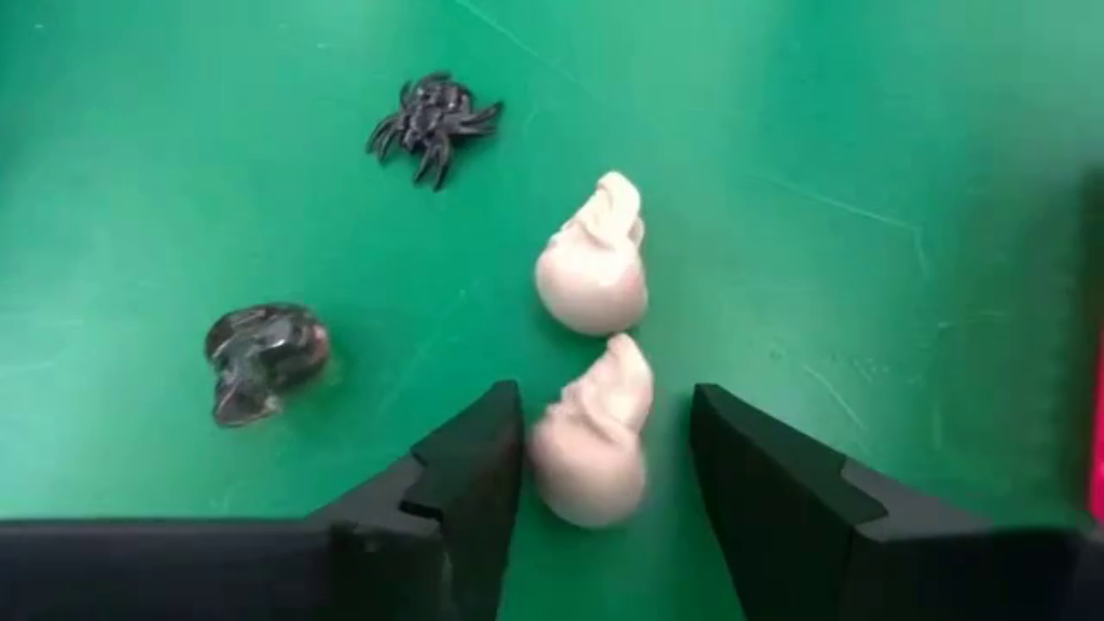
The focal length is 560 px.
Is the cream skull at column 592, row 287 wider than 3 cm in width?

no

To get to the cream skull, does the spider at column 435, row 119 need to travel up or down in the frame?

down

